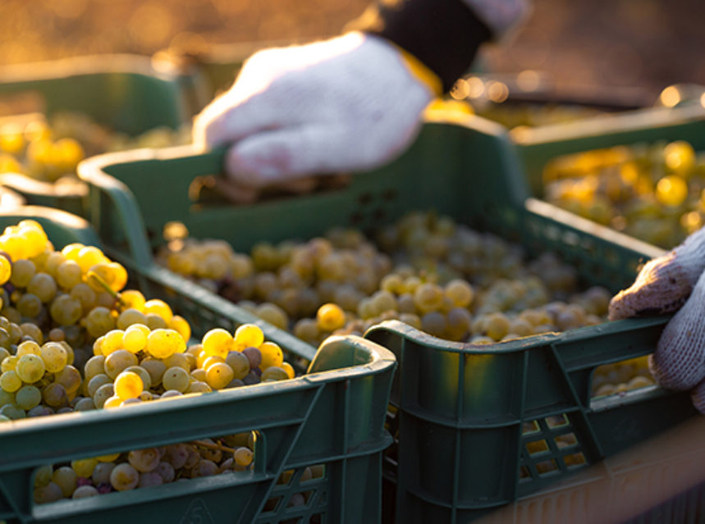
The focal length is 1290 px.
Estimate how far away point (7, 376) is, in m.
0.589
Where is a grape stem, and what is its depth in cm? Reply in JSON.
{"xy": [212, 446], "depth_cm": 57.8}
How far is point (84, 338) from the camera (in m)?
0.663
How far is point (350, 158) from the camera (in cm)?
86.7
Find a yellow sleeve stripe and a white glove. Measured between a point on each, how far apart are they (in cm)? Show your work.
Yellow sleeve stripe: pixel (422, 72), depth ≈ 89.9 cm
White glove: pixel (315, 111), depth ≈ 85.3 cm
Difference in the image plane ≈ 8.0 cm
Depth difference = 89.9 − 85.3 = 4.6 cm
Distance = √(difference in the image plane² + depth difference²) = √(8.0² + 4.6²) = 9.2 cm
